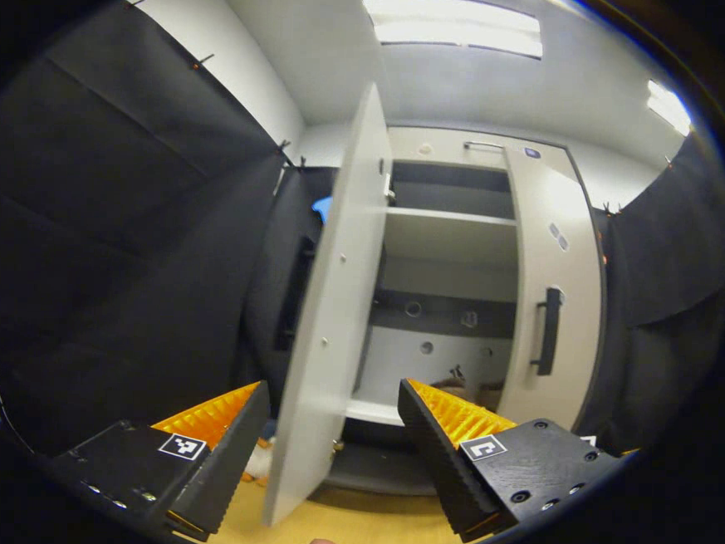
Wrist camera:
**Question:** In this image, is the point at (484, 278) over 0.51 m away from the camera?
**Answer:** yep

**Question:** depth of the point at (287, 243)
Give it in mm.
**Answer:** Estimated at 972 mm.

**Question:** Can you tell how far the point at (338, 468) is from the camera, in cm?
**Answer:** Roughly 53.7 cm from the viewpoint.

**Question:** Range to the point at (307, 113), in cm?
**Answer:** Roughly 186.1 cm from the viewpoint.

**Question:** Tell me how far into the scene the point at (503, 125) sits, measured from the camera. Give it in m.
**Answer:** It's 1.692 m away.

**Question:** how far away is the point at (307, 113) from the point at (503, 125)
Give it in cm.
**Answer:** The distance is about 168.6 cm.

